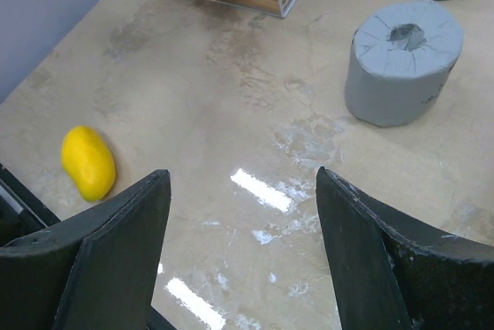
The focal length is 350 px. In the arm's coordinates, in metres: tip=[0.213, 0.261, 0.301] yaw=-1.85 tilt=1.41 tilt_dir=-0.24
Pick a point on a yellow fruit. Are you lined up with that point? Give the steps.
Yellow fruit: at (90, 162)
Going straight down, the gripper lands at: (306, 275)
Offset right in the picture: about -0.272 m
Offset up in the picture: about 0.143 m
Picture right, in the arm's axes = (cos(yaw), sin(yaw)) = (cos(-1.85), sin(-1.85)) = (-0.276, -0.961)
Picture up, in the arm's axes = (-sin(yaw), cos(yaw)) = (0.961, -0.276)
Move = offset right * picture right + offset up * picture up = -0.272 * (-0.276, -0.961) + 0.143 * (0.961, -0.276) = (0.212, 0.222) m
New position = tip + move = (0.213, 0.261) + (0.212, 0.222) = (0.425, 0.483) m
Distance to move = sqrt(0.212^2 + 0.222^2) = 0.307 m
Lined up (within 0.02 m)? 0.307 >= 0.02, so no
